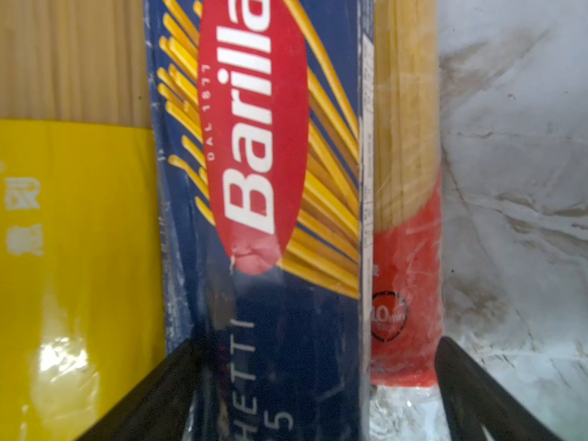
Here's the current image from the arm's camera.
Given a maximum fingertip travel of 8.3 cm, is the red bag at (404, 252) within reach of the gripper? Format: JSON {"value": true}
Moving the Barilla box at (255, 106) toward the red bag at (404, 252): is that a move to the left or to the right in this view? Format: JSON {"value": "right"}
Would you say the Barilla box at (255, 106) is farther from the viewer than the red bag at (404, 252), or closer to the viewer? Format: JSON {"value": "closer"}
On screen, must the Barilla box at (255, 106) move down or up to reach the red bag at (404, 252)? Format: JSON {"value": "down"}
